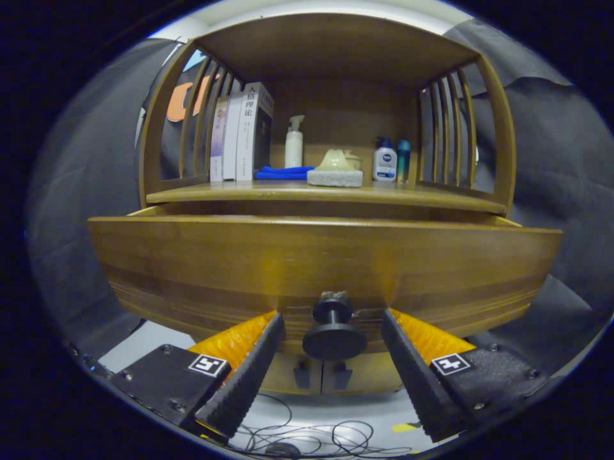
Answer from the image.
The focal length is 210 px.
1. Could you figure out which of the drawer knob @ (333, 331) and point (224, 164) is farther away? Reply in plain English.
Of the drawer knob @ (333, 331) and point (224, 164), the one with the larger depth is point (224, 164).
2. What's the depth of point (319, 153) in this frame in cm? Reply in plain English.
Measured from the camera, point (319, 153) is 52 centimeters away.
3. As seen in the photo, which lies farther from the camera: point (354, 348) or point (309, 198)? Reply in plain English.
When point (354, 348) and point (309, 198) are compared by camera distance, the farther is point (309, 198).
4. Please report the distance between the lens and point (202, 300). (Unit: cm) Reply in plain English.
Along the camera's viewing axis, point (202, 300) is 15 centimeters out.
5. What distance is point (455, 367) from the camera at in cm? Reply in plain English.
The camera's distance to point (455, 367) comes out to 5 centimeters.
